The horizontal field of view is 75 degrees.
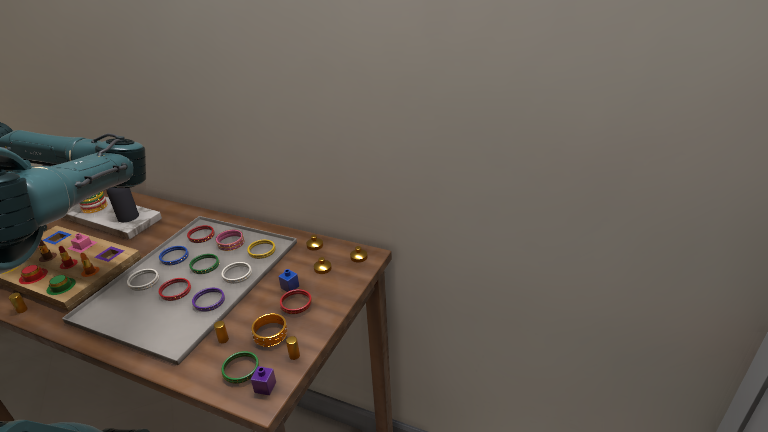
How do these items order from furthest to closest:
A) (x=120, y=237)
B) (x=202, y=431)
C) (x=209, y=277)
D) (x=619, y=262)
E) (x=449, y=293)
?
1. (x=202, y=431)
2. (x=120, y=237)
3. (x=449, y=293)
4. (x=209, y=277)
5. (x=619, y=262)

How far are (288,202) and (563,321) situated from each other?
0.722 m

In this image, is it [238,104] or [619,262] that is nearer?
[619,262]

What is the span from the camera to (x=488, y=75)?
911 mm

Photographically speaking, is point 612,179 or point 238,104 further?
point 238,104

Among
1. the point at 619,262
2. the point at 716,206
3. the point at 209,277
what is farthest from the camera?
the point at 209,277

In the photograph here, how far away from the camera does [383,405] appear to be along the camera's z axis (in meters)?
1.463

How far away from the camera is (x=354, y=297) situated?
1.074 meters

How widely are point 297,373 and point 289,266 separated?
1.057 feet

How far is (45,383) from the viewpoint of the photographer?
6.232 ft

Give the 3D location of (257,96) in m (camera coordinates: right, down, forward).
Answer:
(-0.291, -0.275, 1.152)

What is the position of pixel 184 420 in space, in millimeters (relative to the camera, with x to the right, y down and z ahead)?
(-692, 710, 1737)

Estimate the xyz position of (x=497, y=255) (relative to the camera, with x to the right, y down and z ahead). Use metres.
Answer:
(0.251, 0.087, 1.106)

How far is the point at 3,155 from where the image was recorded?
2.268 ft

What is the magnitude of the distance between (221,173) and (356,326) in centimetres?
56.5

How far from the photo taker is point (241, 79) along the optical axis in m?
1.146

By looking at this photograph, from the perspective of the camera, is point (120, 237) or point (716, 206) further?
point (120, 237)

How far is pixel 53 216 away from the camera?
2.417 ft

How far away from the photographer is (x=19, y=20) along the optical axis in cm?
135.0

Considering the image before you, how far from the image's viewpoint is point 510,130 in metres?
0.947

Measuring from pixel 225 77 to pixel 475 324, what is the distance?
0.841 meters

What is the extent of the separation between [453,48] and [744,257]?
64.0cm

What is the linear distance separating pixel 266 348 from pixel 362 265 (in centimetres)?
30.4
